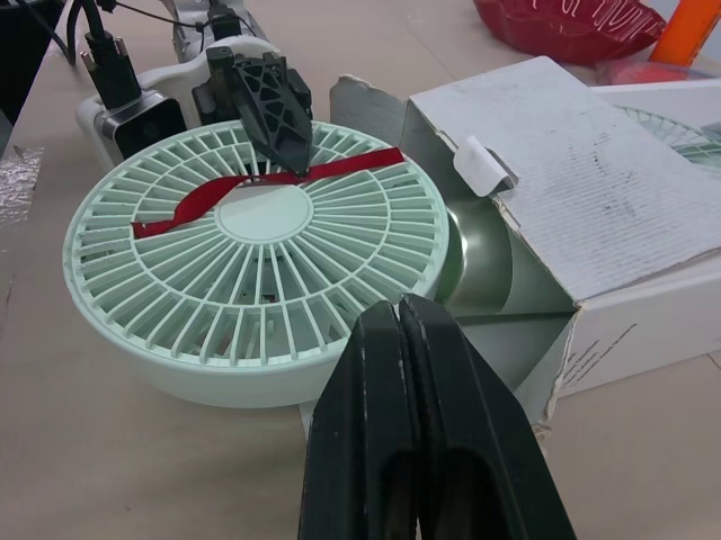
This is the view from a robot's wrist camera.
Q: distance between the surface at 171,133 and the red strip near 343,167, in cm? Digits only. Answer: 10.9
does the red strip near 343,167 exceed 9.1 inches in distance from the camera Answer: No.
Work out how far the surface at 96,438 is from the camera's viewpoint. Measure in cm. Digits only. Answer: 18.7
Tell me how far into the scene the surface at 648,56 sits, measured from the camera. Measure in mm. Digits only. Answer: 475
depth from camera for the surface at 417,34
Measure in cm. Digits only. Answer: 52.7
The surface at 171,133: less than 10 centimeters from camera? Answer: No.
